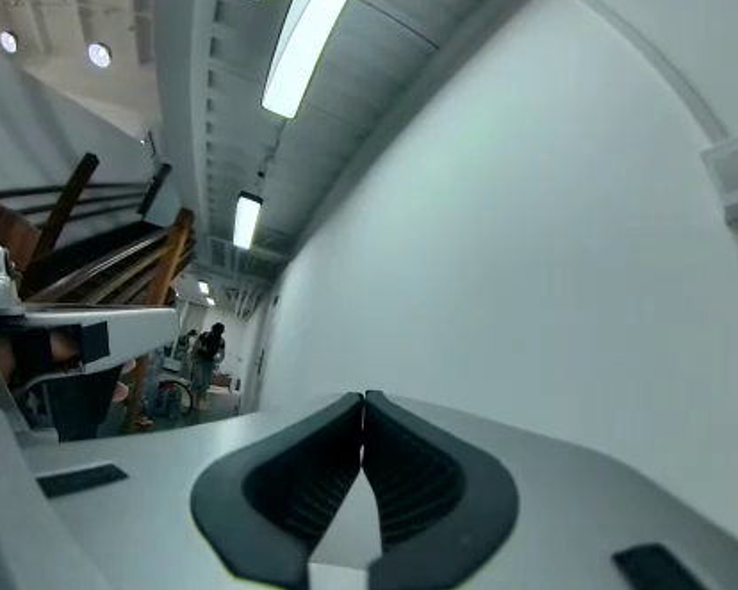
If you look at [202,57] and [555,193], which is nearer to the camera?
[555,193]

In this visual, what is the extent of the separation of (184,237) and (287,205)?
42.48 inches

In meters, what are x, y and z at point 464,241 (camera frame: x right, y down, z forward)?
(0.224, -0.123, 0.603)

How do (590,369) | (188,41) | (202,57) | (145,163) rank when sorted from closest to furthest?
(590,369) → (188,41) → (202,57) → (145,163)

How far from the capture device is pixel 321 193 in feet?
7.154

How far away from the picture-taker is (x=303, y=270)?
2.172 metres

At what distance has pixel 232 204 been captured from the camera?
2.544 meters

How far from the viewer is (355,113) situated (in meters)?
1.380

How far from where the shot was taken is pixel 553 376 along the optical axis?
1.168ft

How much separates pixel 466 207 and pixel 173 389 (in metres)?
3.750

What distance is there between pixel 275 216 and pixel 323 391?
211.7 cm

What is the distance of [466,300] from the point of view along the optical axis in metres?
0.560

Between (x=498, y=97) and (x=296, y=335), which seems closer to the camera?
(x=498, y=97)

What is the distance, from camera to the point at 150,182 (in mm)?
3520

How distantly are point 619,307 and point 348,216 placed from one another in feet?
4.369

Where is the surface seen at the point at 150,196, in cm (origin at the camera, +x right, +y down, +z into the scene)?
(-360.3, -152.3, 354.2)

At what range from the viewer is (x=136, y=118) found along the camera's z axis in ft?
11.375

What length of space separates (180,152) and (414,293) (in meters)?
1.938

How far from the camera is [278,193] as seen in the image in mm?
2261

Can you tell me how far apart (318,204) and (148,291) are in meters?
1.724

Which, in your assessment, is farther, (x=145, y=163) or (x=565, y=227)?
(x=145, y=163)

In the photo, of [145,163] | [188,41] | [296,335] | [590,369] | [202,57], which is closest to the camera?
[590,369]

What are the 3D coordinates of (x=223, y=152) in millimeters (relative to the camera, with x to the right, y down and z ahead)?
(-1163, -1108, 1812)
